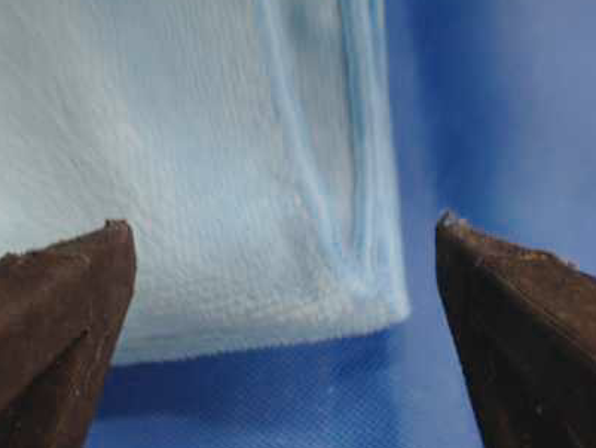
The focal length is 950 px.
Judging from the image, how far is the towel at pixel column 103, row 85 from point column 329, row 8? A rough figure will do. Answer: ~6cm
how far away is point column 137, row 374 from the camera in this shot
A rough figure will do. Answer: ~22cm
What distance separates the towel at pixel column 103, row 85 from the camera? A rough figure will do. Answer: ~22cm
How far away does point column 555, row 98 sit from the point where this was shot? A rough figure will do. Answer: ~23cm
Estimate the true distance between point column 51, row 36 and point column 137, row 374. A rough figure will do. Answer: ~8cm
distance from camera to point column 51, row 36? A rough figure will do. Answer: ~22cm
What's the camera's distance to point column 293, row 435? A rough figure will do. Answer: ~22cm
